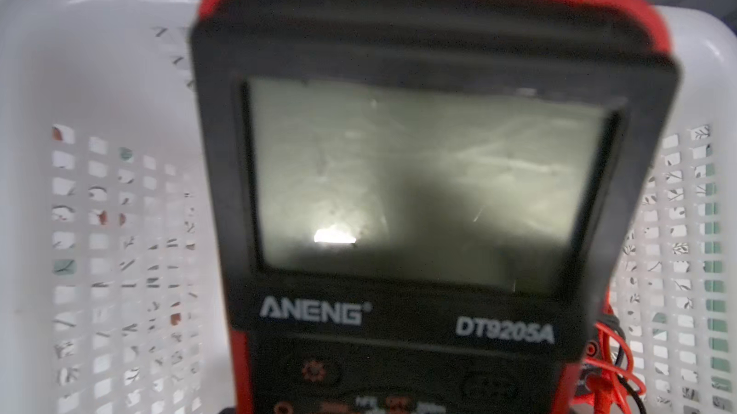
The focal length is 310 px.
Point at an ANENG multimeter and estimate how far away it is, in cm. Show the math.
Position in the image: (434, 115)
Edge pixels: (219, 246), (619, 246)
Size in pixels = 619 − 219 = 400 px
Physical size ≈ 7.6 cm
Distance = focal length × physical size / size in pixels = 310 × 7.6 / 400 = 5.9 cm
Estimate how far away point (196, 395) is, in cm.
19.1
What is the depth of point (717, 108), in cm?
17.0
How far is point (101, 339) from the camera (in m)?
0.14
